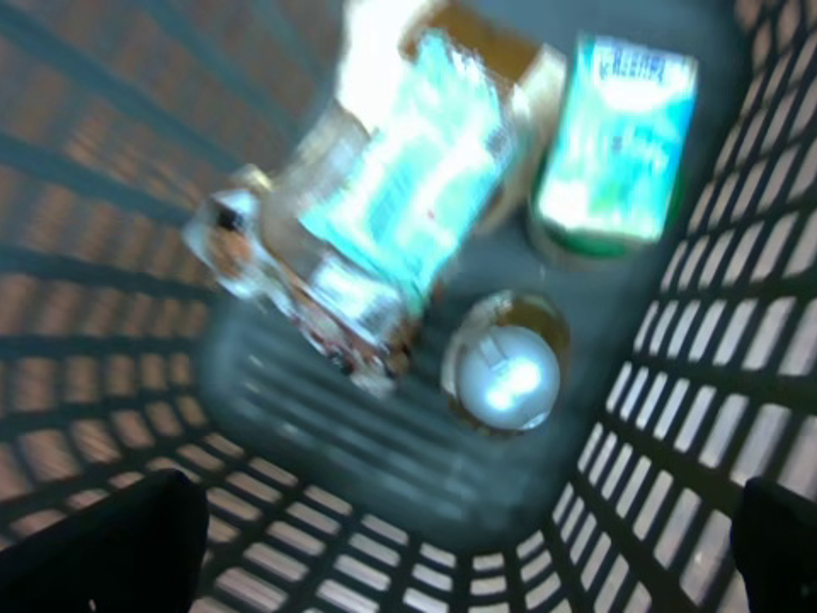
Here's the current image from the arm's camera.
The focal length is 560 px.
If you covered the right half of this photo with your hand, would most of the basket at (x=792, y=343) still be visible? no
To centre the teal carton at (x=603, y=201) in a zoomed-in view, which direction should the view window pan, right or left? right
